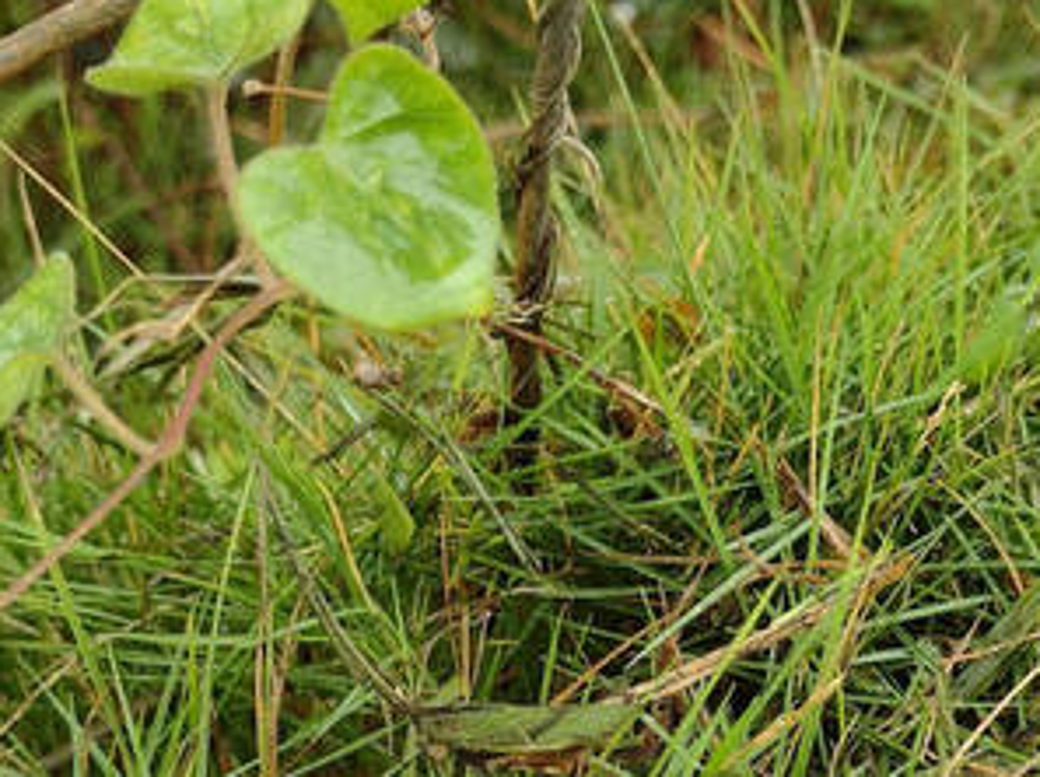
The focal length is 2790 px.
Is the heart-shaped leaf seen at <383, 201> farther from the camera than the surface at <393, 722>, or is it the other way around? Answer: The surface at <393, 722>
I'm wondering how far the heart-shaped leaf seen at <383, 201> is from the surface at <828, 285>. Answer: 180 mm
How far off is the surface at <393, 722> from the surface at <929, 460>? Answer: 134 mm
